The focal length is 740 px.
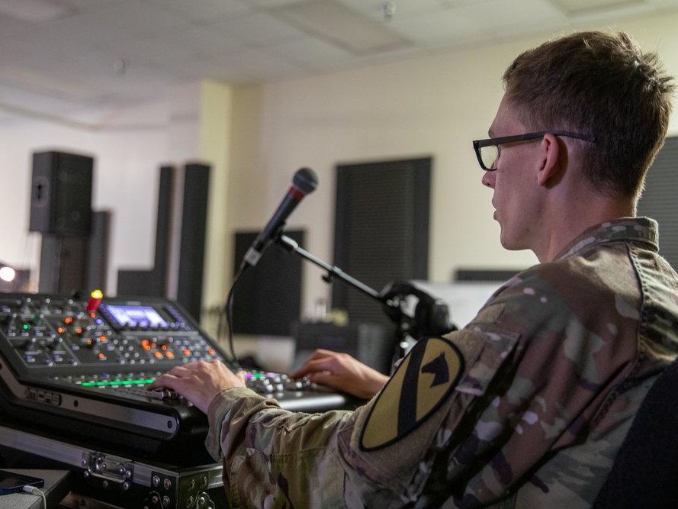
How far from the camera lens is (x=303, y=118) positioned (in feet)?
21.8

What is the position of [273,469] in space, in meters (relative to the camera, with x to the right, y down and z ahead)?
(-0.09, 0.28, 0.97)

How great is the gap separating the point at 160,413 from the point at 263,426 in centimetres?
17

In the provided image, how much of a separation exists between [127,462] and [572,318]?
26.0 inches

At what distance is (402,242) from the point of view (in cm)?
588

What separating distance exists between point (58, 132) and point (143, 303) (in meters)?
7.70

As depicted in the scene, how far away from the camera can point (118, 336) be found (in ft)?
4.86

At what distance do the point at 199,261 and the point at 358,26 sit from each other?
262cm

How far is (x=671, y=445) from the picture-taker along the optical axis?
2.46 ft

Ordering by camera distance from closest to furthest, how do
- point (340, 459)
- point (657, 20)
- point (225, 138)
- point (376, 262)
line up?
point (340, 459)
point (657, 20)
point (376, 262)
point (225, 138)

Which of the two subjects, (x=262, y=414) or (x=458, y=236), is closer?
(x=262, y=414)

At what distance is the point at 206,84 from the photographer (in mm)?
6882

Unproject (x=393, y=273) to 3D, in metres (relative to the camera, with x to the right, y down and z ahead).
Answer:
(0.43, 0.15, 5.89)

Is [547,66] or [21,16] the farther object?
[21,16]

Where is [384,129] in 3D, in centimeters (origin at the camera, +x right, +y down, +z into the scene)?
(38, -104, 611)

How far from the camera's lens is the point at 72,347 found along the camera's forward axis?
1.37 metres

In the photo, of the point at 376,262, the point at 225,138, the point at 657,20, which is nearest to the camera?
the point at 657,20

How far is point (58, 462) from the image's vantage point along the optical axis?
1.16 metres

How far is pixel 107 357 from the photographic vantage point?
1394 mm

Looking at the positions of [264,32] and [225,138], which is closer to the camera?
[264,32]

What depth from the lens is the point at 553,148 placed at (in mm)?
1001

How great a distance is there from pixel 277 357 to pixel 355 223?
1440mm

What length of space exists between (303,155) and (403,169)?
1.10 m
